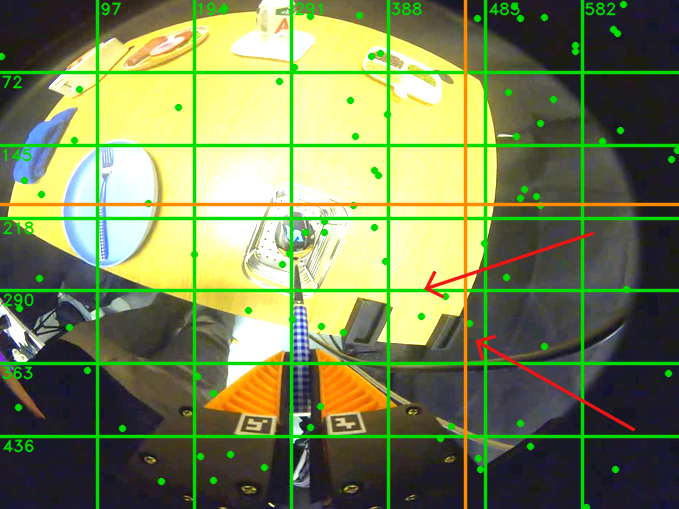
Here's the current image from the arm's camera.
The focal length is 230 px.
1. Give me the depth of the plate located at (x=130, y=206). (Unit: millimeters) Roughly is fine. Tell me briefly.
195 millimetres, roughly.
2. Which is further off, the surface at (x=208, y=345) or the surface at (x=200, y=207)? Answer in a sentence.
The surface at (x=208, y=345) is more distant.
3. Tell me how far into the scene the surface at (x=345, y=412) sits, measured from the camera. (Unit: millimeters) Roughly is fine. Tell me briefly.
Depth: 73 millimetres.
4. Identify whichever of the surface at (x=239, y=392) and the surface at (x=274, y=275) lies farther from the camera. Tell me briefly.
The surface at (x=274, y=275), by depth.
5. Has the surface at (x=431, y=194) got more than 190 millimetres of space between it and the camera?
yes
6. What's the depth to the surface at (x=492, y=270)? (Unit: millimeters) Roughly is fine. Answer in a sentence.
The depth is 388 millimetres.
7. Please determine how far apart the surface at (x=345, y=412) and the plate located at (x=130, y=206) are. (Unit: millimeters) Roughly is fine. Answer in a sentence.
It comes to 335 millimetres.
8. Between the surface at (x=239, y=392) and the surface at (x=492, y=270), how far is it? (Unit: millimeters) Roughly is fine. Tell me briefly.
About 477 millimetres, straight-line.
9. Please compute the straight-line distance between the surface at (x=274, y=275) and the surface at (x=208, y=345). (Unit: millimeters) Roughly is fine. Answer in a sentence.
I'd say 353 millimetres.
